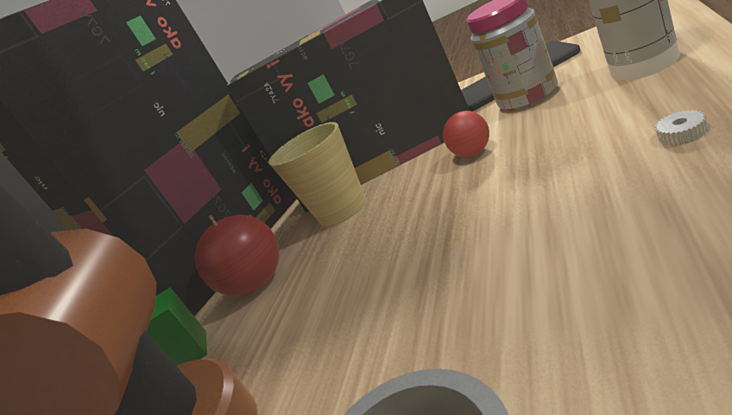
The box at <357, 86> is how far from the camera?
[A] 25.6 cm
[B] 52.2 cm
-> [B] 52.2 cm
camera to the jar at <512, 54> distance pls
[A] 49.6 cm
[B] 106.9 cm
-> [A] 49.6 cm
Range to the ball at <466, 134>?
[A] 157.7 cm
[B] 46.8 cm
[C] 289.6 cm
[D] 85.9 cm
-> [B] 46.8 cm
Estimate, in the real 3D scene, the distance from the jar at <512, 54> to the box at <357, 86>.
[A] 15.2 cm
[B] 32.3 cm
-> [A] 15.2 cm
The cup at <321, 174> is how far from the camera?
[A] 99.3 cm
[B] 47.9 cm
-> [B] 47.9 cm
